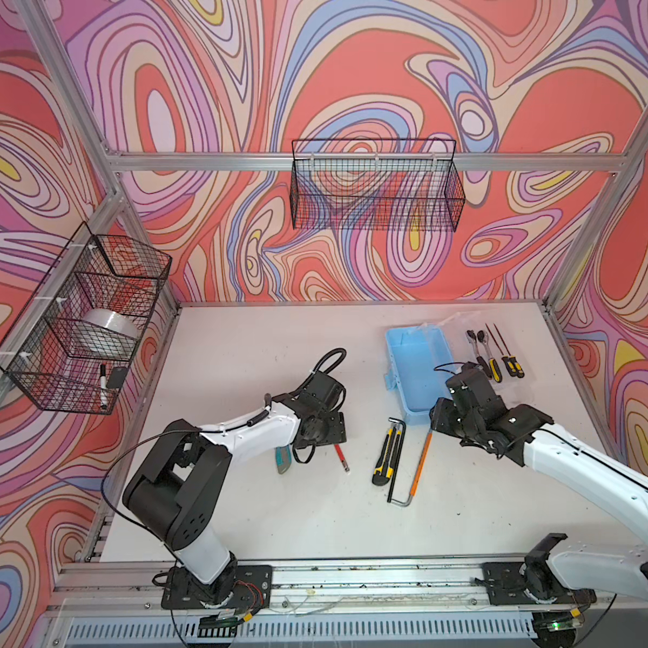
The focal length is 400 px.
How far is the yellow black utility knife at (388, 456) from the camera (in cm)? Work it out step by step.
Endpoints: (379, 485), (396, 428)
True size: about 13.8 cm
Apparent size = sqrt((396 - 379)^2 + (485 - 428)^2) = 59 px
Depth = focal length * true size / apparent size = 400 * 13.8 / 59 = 93.6 cm
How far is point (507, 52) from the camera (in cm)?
79.0
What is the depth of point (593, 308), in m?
1.082
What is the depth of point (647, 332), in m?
0.880
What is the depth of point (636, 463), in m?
0.924
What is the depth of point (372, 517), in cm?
83.7
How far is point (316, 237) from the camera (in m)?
1.109
